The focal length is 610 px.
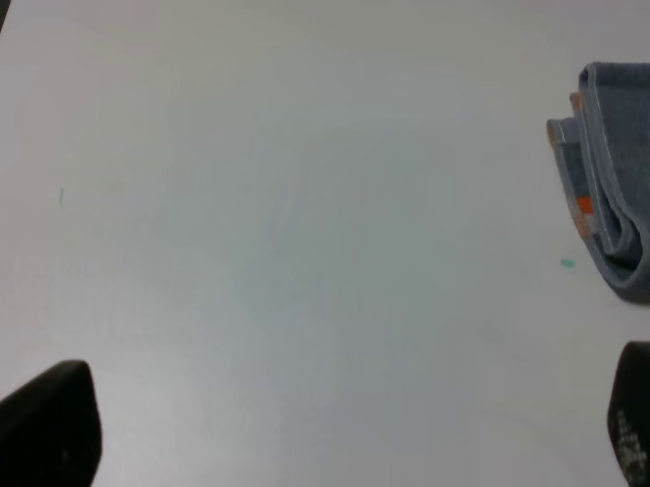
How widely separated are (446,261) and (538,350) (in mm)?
79

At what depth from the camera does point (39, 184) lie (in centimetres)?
43.5

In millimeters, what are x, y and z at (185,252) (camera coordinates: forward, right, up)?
(404, -95, -4)

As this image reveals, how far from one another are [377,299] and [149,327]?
0.459ft

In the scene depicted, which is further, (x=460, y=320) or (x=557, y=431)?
(x=460, y=320)

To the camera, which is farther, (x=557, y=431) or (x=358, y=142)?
(x=358, y=142)

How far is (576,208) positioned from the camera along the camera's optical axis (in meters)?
0.411

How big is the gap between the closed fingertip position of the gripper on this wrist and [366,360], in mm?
242

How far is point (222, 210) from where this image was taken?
423mm

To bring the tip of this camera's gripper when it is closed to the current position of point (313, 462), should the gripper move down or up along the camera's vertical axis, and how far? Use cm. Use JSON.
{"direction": "down", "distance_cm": 8.5}

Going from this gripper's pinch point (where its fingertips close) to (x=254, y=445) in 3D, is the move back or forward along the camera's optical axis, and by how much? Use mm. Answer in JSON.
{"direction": "forward", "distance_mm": 211}

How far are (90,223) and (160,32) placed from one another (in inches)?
7.86

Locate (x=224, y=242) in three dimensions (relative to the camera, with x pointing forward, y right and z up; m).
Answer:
(0.408, -0.070, 0.003)

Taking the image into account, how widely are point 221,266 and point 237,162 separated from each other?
0.289ft

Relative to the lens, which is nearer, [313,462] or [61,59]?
[313,462]

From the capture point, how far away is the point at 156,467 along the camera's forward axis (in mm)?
118

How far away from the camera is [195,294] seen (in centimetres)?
38.6

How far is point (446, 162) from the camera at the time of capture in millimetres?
448

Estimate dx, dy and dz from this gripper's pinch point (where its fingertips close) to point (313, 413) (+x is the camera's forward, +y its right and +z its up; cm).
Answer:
(22.1, -1.3, -6.3)

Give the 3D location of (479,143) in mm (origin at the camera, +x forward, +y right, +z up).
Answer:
(459, 111, 77)

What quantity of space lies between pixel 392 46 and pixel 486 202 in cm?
17.5

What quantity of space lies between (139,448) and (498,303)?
1.011 ft

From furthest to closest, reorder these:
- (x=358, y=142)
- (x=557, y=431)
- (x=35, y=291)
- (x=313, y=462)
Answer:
(x=358, y=142) → (x=35, y=291) → (x=313, y=462) → (x=557, y=431)

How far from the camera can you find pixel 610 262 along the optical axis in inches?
15.48

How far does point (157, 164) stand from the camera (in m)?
0.445

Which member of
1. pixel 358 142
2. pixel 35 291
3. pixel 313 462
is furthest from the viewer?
pixel 358 142

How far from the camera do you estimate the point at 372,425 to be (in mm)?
341
